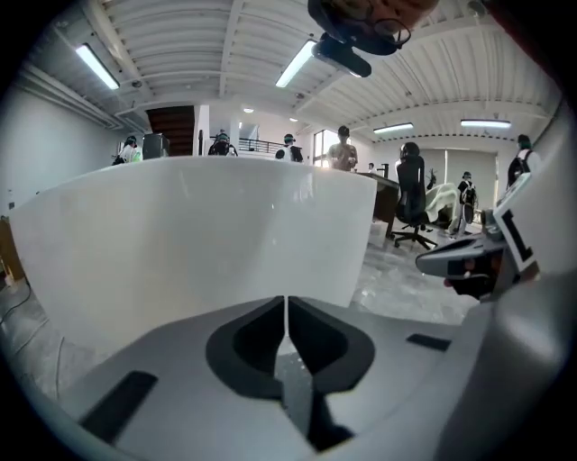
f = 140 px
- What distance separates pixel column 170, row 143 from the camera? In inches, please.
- About 107.5 in
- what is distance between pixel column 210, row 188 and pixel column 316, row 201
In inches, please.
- About 9.1 in
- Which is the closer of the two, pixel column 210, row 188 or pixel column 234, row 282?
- Pixel column 210, row 188
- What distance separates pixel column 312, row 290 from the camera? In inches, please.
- About 15.8 in
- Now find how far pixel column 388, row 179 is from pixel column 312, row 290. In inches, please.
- About 61.5 in
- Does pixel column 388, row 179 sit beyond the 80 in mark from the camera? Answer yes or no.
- No
